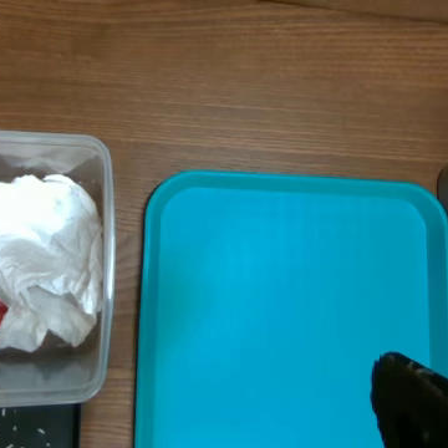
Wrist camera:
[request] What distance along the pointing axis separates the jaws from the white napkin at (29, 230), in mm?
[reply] 238 mm
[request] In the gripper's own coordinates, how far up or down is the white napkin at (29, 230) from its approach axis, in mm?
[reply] Down by 84 mm
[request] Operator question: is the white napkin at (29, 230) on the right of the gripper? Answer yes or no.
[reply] No
